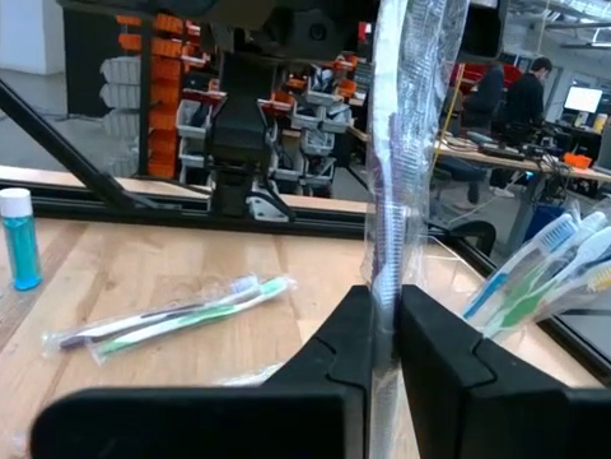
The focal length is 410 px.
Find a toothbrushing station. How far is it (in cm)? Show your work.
Location: (555, 274)
Opposite edges: (525, 243), (577, 305)
Size in the image = sqrt((577 - 525)^2 + (305 - 243)^2) = 81 px
Real size ≈ 6.4 cm
Depth = focal length * real size / size in the image = 410 * 6.4 / 81 = 32.4 cm
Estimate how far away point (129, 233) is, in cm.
51.5
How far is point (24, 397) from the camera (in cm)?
27.6
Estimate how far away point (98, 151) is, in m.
3.071
